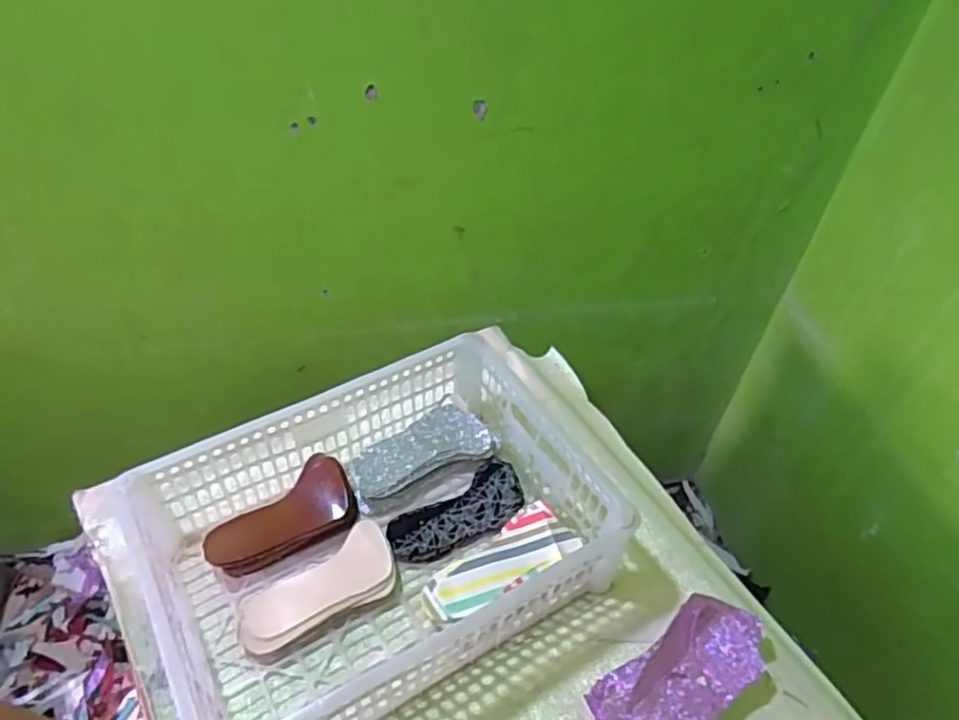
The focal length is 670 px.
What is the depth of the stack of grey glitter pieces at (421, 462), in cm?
83.0
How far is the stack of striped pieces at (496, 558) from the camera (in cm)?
74.2
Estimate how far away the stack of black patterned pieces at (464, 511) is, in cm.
79.7
